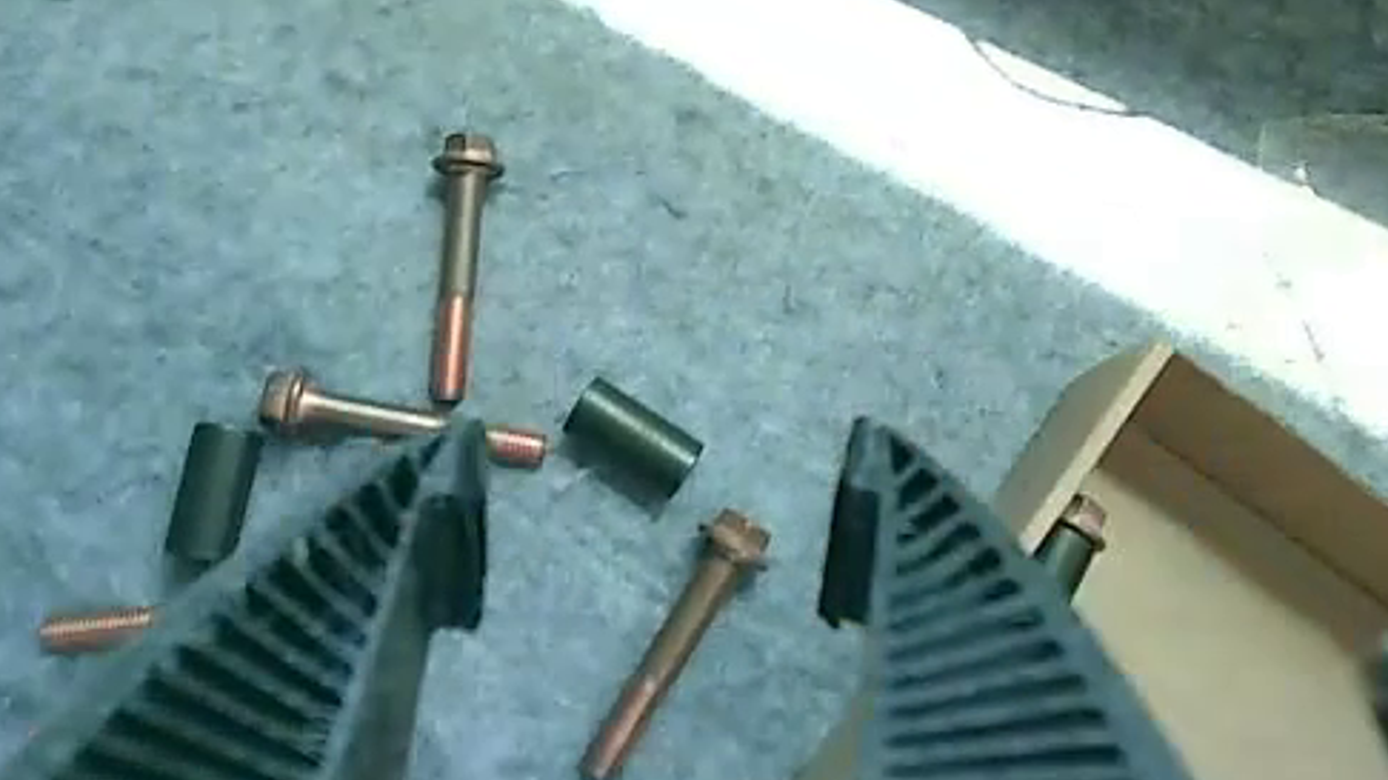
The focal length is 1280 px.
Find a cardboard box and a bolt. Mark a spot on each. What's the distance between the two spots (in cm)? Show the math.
Cardboard box: at (1243, 590), depth ≈ 34.3 cm
Bolt: at (735, 547), depth ≈ 32.6 cm
Difference in the image plane ≈ 13.7 cm
Depth difference = 34.3 − 32.6 = 1.7 cm
Total distance = √(difference in the image plane² + depth difference²) = √(13.7² + 1.7²) = 13.8 cm
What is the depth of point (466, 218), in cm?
35.8
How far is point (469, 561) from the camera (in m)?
0.118
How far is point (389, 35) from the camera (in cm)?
38.8
